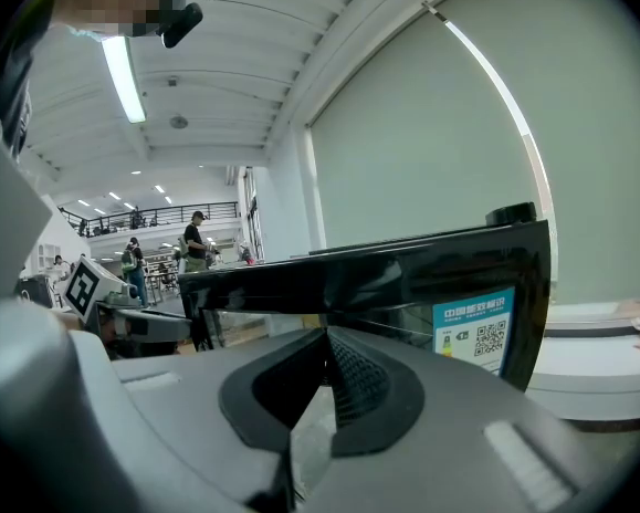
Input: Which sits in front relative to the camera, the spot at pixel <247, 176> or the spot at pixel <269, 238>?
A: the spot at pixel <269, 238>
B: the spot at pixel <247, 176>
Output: A: the spot at pixel <269, 238>
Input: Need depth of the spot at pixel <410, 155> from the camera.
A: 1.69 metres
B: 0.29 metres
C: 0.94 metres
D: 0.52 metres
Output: C: 0.94 metres
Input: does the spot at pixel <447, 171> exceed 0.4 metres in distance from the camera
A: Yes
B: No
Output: A: Yes
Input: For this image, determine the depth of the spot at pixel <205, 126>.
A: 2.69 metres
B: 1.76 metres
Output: B: 1.76 metres
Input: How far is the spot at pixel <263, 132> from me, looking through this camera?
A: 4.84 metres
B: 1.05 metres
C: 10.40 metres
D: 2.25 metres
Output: D: 2.25 metres
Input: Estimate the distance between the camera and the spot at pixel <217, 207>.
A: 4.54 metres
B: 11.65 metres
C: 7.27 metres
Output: A: 4.54 metres
